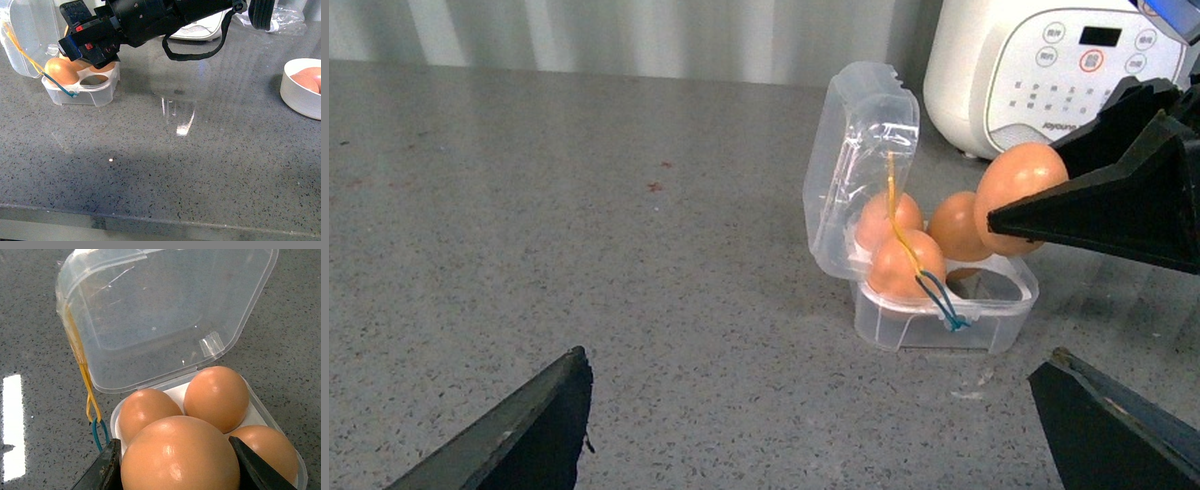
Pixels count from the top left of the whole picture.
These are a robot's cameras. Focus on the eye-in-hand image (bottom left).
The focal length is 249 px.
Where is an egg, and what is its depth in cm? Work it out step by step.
Position in the image: (179, 475)
Edges: (120, 476), (239, 476)
Size in pixels = 239 − 120 = 119 px
Physical size ≈ 3.8 cm
Depth = focal length × physical size / size in pixels = 249 × 3.8 / 119 = 8.0 cm
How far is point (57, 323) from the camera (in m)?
0.284
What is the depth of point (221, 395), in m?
0.150
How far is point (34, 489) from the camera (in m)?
0.179
